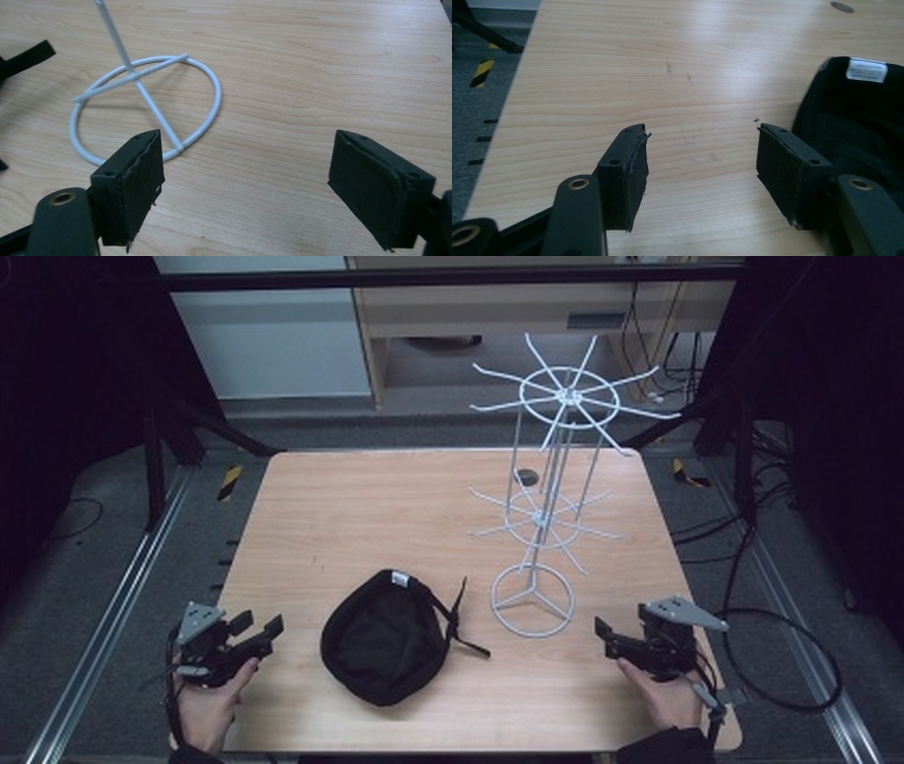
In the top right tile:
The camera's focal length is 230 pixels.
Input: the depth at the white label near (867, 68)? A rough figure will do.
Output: About 21 cm.
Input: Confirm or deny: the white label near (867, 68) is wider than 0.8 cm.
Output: Yes.
